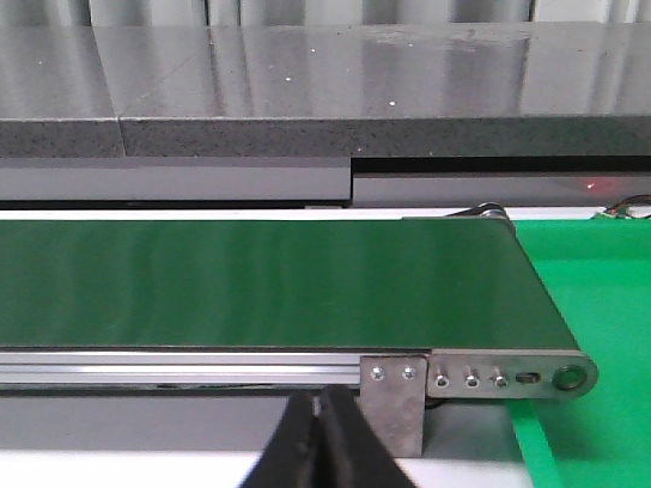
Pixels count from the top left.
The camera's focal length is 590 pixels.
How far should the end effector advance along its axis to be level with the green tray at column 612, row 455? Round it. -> 17 centimeters
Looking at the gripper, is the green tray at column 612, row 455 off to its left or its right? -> Right
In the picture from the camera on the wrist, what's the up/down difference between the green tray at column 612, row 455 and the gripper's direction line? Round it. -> Down: 13 centimeters
